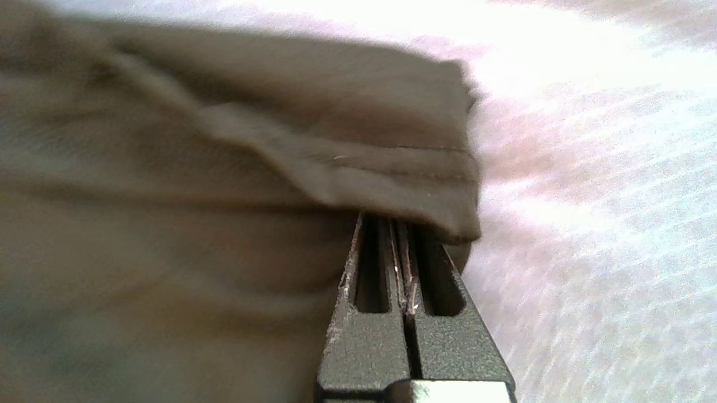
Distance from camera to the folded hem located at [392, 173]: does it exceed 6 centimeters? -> yes
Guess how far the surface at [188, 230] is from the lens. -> 14.7 centimeters
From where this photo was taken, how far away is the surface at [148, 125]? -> 15.8 centimeters
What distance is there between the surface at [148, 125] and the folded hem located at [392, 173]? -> 11.2 centimeters
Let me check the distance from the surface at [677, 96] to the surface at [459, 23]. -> 10.6 centimeters
